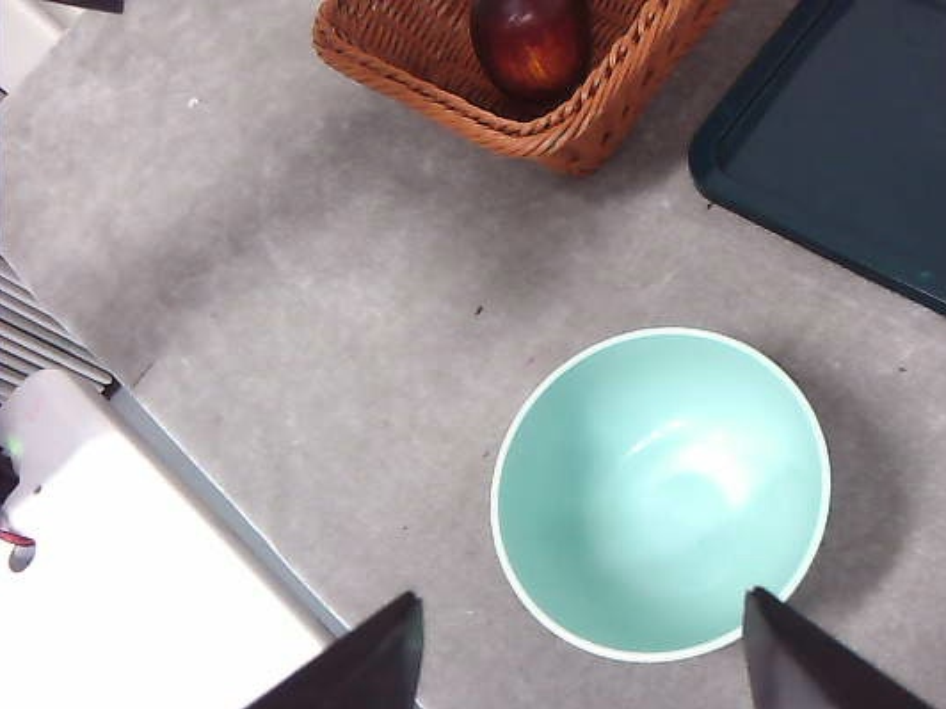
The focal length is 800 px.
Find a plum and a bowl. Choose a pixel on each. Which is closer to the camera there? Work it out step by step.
Plum: pixel (527, 39), depth: about 37.8 cm
Bowl: pixel (658, 493), depth: about 33.5 cm
Compare the depths: 33.5 < 37.8
Answer: bowl
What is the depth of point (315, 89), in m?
0.50
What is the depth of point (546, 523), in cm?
31.1
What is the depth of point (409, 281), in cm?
42.1
